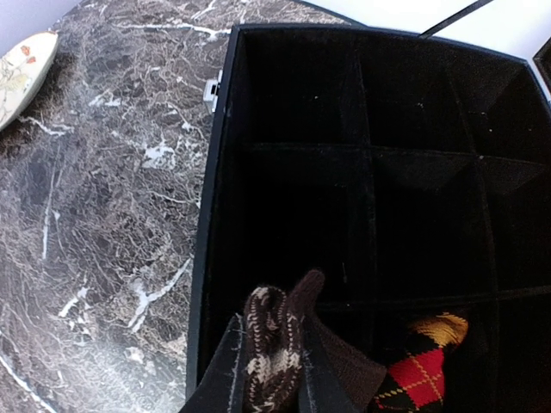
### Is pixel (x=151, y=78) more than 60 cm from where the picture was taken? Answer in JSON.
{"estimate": false}

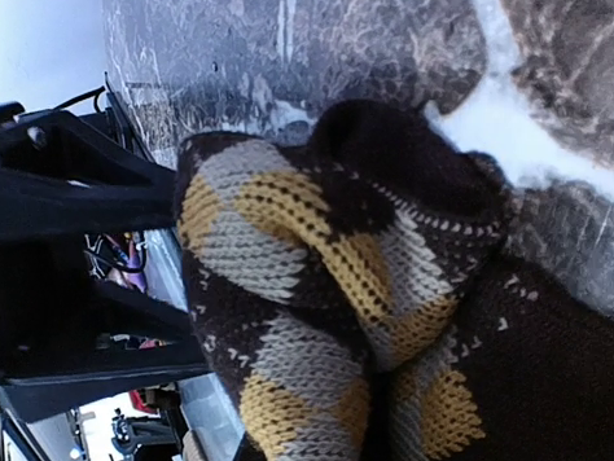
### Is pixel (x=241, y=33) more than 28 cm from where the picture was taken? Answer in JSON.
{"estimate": false}

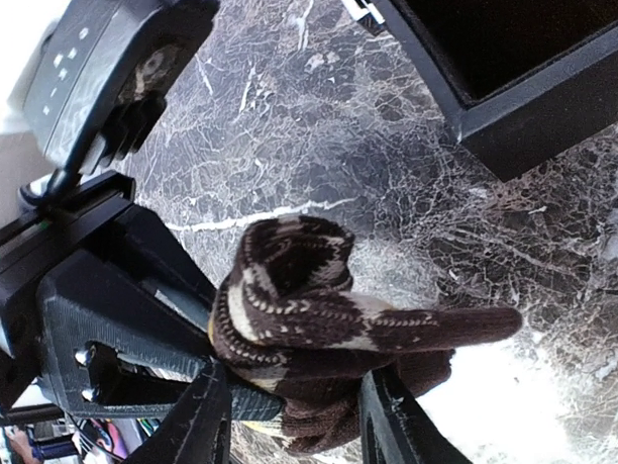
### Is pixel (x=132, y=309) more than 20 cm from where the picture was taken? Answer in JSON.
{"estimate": false}

